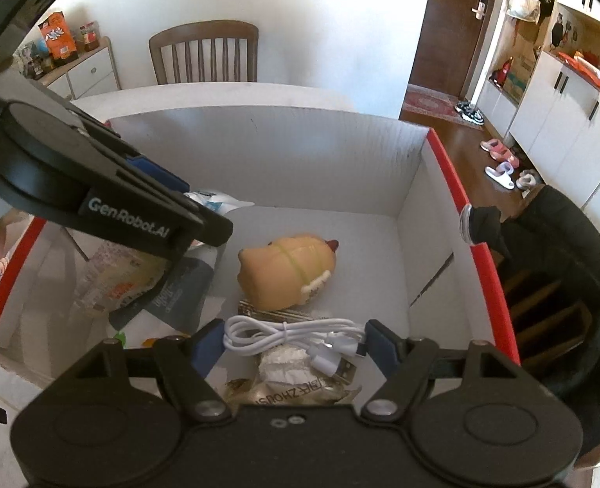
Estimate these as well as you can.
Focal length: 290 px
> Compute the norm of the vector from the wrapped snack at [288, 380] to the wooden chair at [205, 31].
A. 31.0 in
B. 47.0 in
B
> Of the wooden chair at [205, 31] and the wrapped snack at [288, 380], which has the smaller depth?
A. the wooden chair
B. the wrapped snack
B
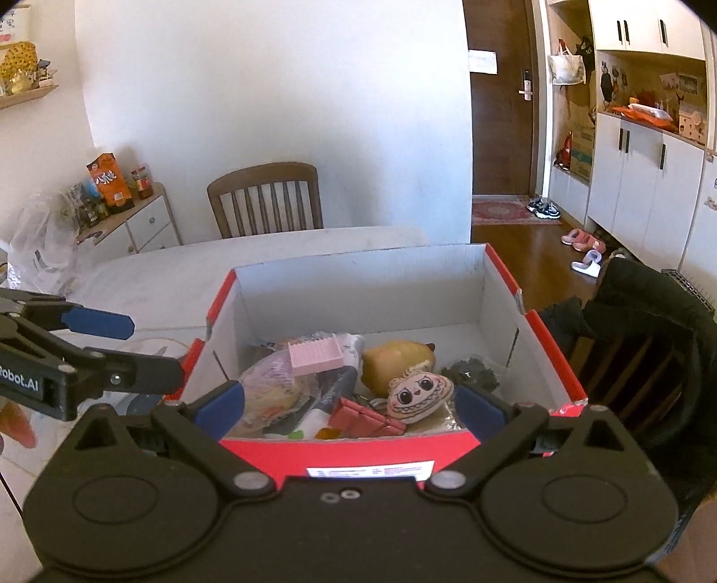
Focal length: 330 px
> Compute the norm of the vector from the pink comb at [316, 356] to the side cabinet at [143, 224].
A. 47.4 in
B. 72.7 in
A
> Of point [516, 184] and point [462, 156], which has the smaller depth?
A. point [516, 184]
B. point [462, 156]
B
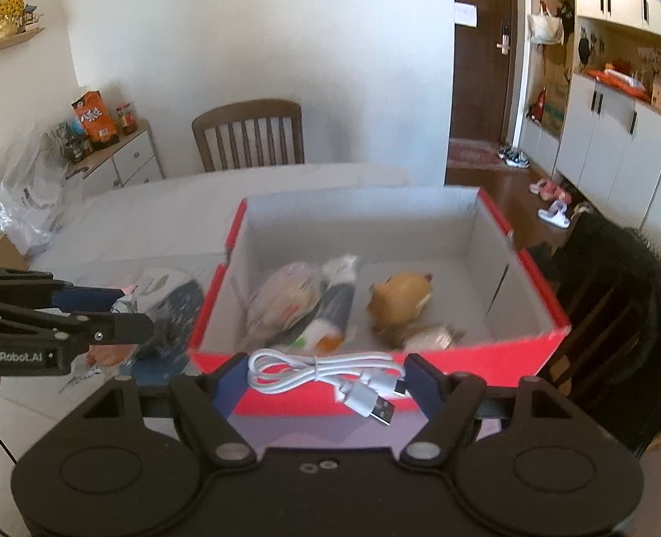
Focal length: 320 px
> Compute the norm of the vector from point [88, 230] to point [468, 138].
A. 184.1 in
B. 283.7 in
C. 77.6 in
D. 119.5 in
D
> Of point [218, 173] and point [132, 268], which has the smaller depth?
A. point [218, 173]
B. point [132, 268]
B
